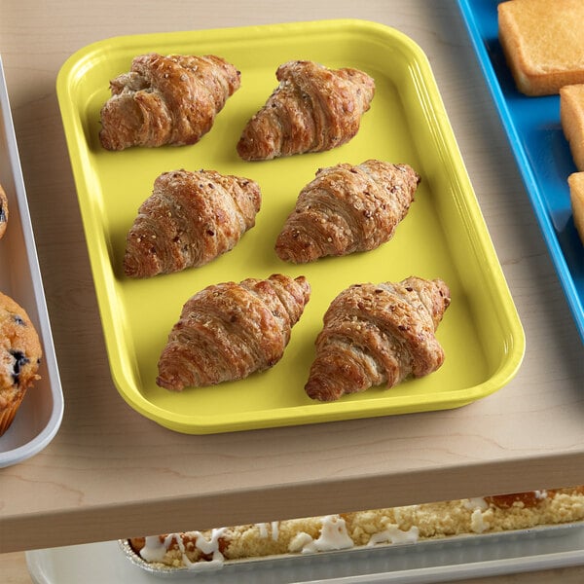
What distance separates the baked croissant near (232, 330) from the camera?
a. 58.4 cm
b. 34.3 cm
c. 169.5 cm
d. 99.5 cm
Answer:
d.
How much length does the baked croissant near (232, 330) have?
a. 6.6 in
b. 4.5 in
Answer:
b.
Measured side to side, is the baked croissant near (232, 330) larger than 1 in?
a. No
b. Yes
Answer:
b.
